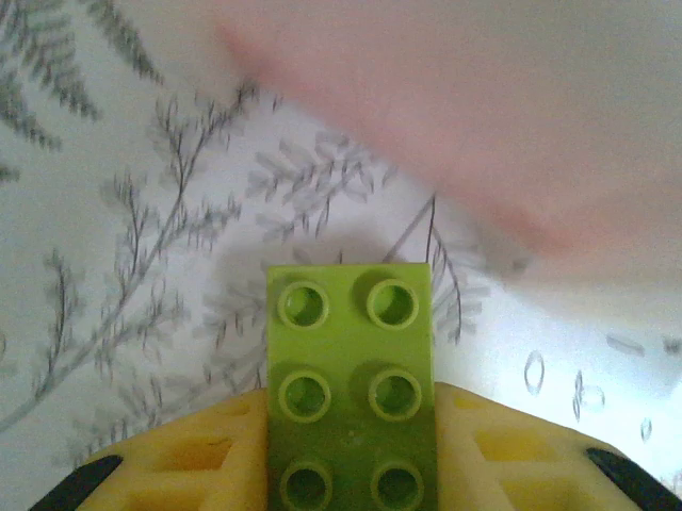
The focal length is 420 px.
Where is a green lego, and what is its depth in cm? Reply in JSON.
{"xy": [352, 412], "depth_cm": 7.9}
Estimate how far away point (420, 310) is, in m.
0.082
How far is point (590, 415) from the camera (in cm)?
9.4
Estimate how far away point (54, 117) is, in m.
0.105
